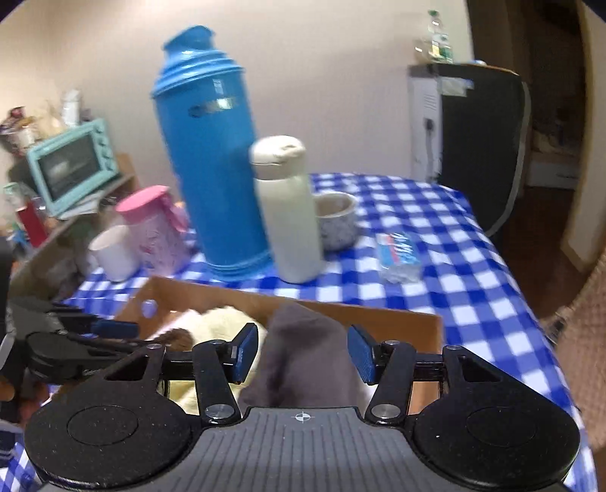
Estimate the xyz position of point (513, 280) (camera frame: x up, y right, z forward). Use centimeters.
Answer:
(-2.6, 29.7, 31.9)

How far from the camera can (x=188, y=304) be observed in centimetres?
33.7

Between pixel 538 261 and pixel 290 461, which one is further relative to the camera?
pixel 538 261

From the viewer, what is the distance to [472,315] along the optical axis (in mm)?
286

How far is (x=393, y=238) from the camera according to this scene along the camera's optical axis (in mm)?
384

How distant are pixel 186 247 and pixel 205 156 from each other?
0.705 feet

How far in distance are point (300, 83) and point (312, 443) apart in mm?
1064

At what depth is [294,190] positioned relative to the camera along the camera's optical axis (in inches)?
12.24

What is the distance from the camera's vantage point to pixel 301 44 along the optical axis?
77.8cm

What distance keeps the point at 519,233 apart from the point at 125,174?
8.029 feet

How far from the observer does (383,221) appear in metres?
0.48

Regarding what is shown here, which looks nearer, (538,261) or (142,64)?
(142,64)

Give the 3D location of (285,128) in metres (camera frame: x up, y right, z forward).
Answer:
(0.502, -0.066, 0.978)

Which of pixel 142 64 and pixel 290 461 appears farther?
pixel 142 64

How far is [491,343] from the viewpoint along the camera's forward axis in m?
0.25

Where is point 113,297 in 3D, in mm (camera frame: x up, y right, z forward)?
(-63, -331, 415)

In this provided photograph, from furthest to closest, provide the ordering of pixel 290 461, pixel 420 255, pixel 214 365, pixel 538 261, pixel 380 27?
pixel 538 261
pixel 380 27
pixel 420 255
pixel 214 365
pixel 290 461

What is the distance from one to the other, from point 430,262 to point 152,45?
1.25 m

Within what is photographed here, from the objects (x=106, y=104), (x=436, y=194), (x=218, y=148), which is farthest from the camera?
(x=106, y=104)

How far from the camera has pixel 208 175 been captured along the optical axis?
1.070ft

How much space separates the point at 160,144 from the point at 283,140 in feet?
3.37

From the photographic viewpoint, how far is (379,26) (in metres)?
0.70

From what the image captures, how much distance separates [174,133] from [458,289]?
1.326 feet
